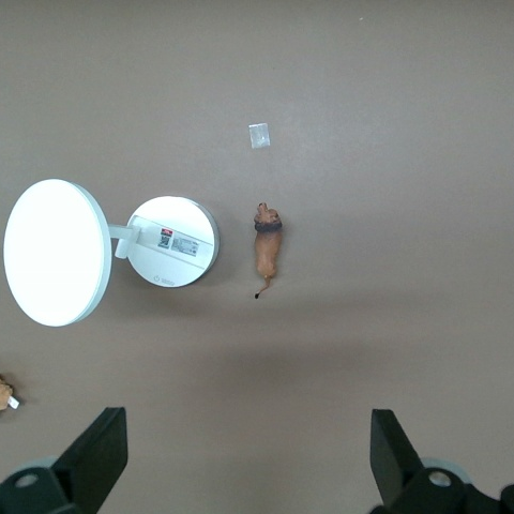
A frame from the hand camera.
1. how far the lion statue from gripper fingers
Roughly 35.4 cm.
